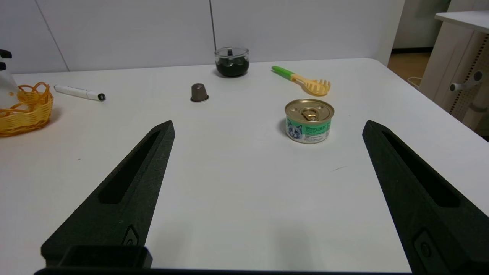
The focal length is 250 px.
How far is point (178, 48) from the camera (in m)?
0.62
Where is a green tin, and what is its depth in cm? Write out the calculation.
Location: (309, 121)
Opposite edges: (285, 121), (331, 121)
Size in the image = 331 - 285 = 46 px
Physical size: about 6.1 cm
Distance = focal length * physical size / size in the image = 250 * 6.1 / 46 = 33.2 cm
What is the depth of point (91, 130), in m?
0.40
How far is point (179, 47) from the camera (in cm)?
61.9
